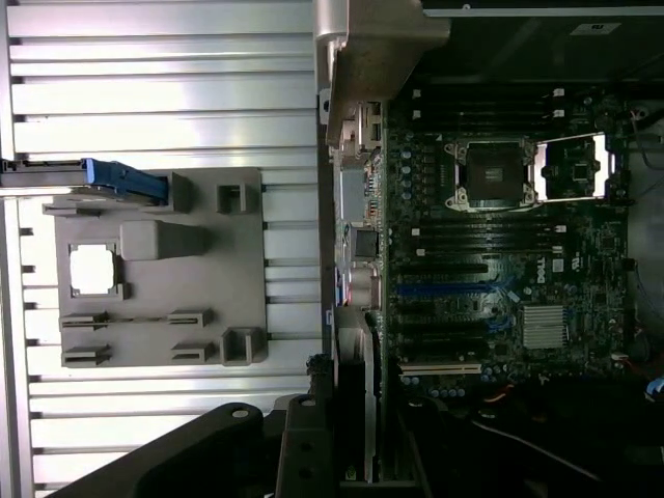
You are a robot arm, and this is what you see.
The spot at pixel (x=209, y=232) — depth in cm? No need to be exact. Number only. 43
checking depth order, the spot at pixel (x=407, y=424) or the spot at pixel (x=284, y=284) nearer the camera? spot at pixel (x=407, y=424)
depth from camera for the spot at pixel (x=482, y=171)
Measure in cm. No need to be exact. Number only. 42
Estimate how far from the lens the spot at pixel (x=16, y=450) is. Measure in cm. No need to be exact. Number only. 44
